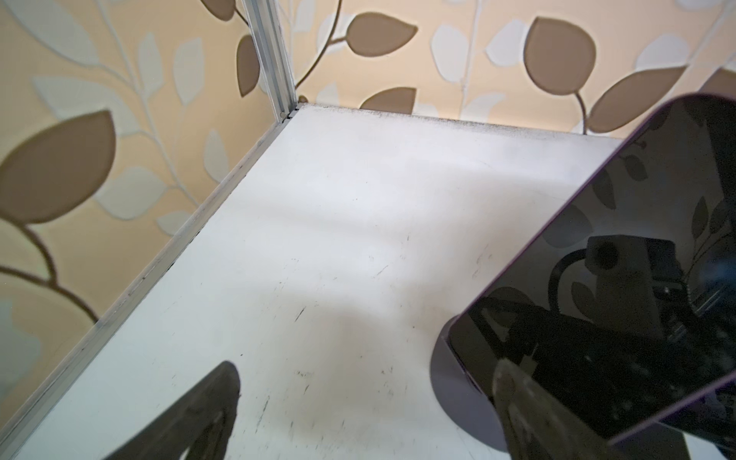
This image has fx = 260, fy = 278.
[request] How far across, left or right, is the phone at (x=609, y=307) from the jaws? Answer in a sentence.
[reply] The arm's lateral step to align the jaws with the phone at (x=609, y=307) is 9.9 cm to the right.
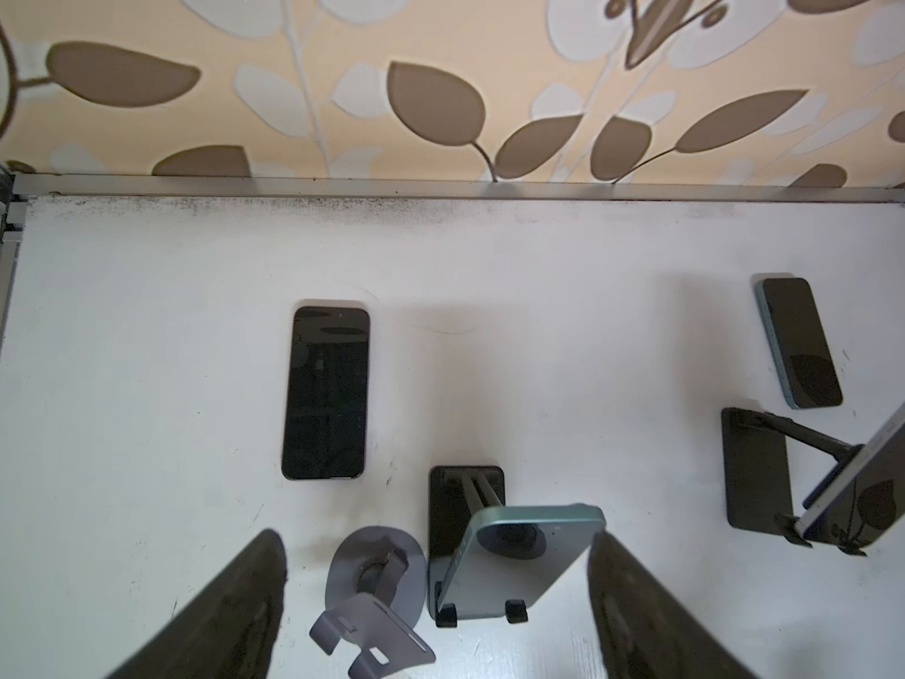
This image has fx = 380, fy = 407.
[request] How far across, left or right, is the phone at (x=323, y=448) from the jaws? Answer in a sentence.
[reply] The arm's lateral step to align the jaws with the phone at (x=323, y=448) is 10.0 cm to the left.
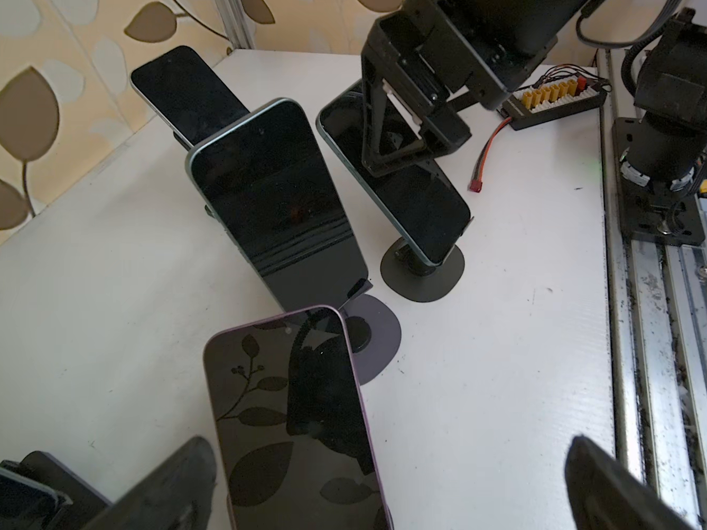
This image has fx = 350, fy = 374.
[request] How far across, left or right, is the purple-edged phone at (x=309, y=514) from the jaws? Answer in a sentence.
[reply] The arm's lateral step to align the jaws with the purple-edged phone at (x=309, y=514) is 3.8 cm to the left.
